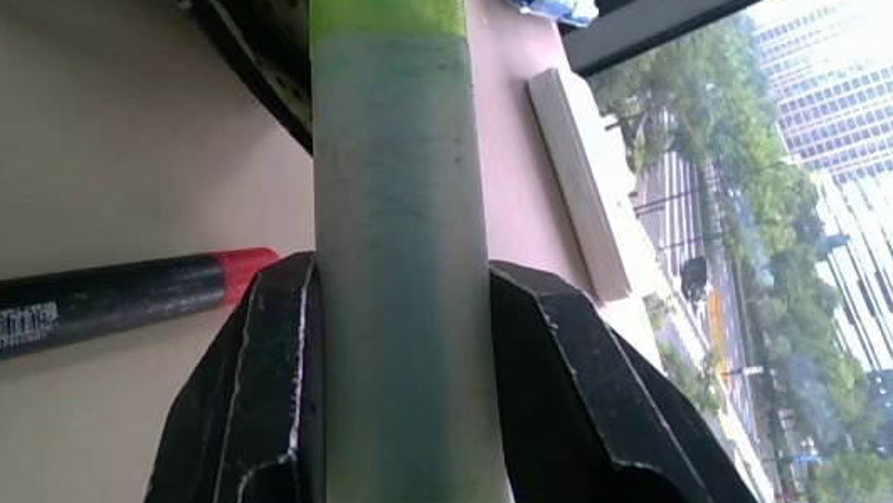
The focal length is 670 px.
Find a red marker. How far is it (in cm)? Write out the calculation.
Location: (47, 308)
Edges: (48, 274), (66, 346)
Size in pixels = sqrt((66 - 48)^2 + (346 - 274)^2) = 74 px
Real size: about 1.6 cm
Distance = focal length * real size / size in pixels = 670 * 1.6 / 74 = 14.5 cm
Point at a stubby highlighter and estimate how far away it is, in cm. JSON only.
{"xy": [397, 207], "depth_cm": 8.8}
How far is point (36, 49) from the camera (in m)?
0.165
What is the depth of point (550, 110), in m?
0.485
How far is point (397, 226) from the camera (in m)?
0.088
